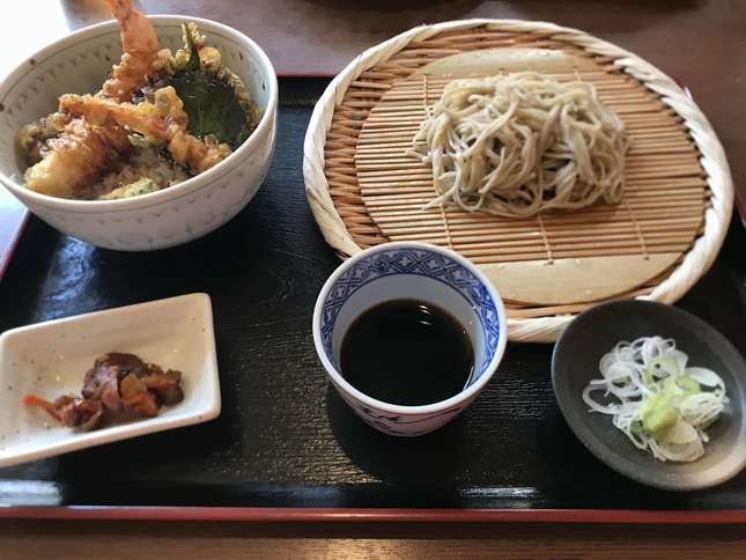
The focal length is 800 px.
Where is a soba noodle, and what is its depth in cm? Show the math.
Pixel: (522, 146)
Opposite edges: (415, 139), (626, 148)
Span in pixels = √((626 - 415)² + (148 - 139)²) = 211 px
True span ≈ 11.5 cm
Distance from the camera = focal length × true span / span in pixels = 800 × 11.5 / 211 = 43.6 cm
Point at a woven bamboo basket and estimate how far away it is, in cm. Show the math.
Pixel: (543, 242)
Opposite edges: (310, 127), (726, 225)
Span in pixels = √((726 - 310)² + (225 - 127)²) = 427 px
True span ≈ 23.0 cm
Distance from the camera = focal length × true span / span in pixels = 800 × 23.0 / 427 = 43.1 cm
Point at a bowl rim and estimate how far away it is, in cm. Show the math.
Pixel: (405, 407)
Opposite edges: (312, 319), (507, 343)
Span in pixels = √((507 - 312)² + (343 - 319)²) = 196 px
True span ≈ 7.6 cm
Distance from the camera = focal length × true span / span in pixels = 800 × 7.6 / 196 = 31.0 cm
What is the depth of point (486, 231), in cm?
41.9
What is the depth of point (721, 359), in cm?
35.0
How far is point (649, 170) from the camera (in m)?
0.446
